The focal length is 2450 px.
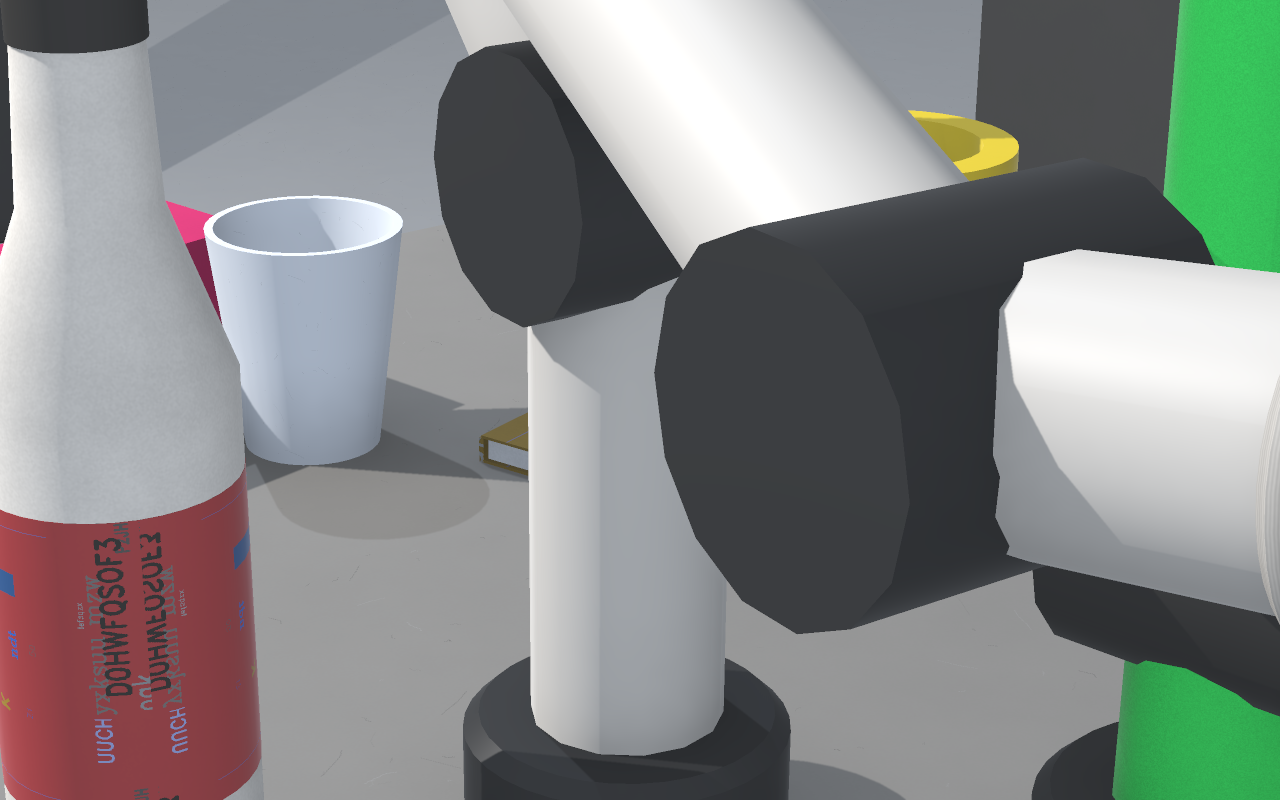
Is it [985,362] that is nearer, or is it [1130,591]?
[985,362]

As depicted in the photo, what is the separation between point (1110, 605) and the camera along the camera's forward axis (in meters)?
0.544

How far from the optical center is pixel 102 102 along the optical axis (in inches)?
19.96

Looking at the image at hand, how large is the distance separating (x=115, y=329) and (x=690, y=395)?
17.7 cm

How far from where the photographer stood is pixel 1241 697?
538 mm

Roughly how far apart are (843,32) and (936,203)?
185.81 inches

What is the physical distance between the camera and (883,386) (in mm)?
344

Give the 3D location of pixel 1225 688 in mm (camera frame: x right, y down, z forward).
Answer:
(129, 64, 539)

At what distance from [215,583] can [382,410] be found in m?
0.318

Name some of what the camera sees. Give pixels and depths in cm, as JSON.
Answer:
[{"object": "cup", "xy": [308, 320], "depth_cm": 81.7}]

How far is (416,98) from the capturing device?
14.785 ft

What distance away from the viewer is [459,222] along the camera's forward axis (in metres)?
0.565

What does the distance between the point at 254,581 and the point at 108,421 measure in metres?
0.249

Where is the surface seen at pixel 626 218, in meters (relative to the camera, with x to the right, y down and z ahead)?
(-0.003, -0.039, 0.527)

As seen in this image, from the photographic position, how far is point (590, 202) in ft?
1.710

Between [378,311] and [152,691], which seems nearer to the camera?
[152,691]

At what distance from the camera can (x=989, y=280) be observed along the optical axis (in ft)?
1.176

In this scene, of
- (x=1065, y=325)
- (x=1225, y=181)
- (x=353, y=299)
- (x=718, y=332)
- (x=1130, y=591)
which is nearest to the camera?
(x=1065, y=325)
